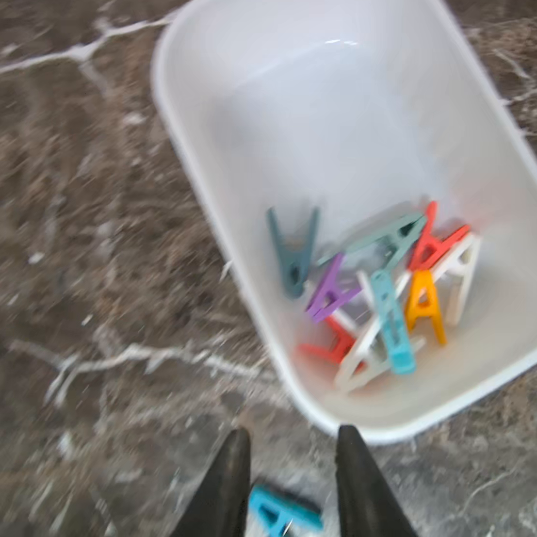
Q1. Judging by the image, which way, down or up, should the white storage box seen at <331, 98> go to reach the blue clothespin seen at <282, 517>?
A. down B. up
A1. A

Q2. Toward which side of the picture must the white storage box seen at <331, 98> be pushed to come into line with the gripper?
A. right B. left
A2. B

Q3. would the gripper's fingertips end up beyond the white storage box seen at <331, 98> after going 10 cm forward?
A. Yes B. No
A3. B

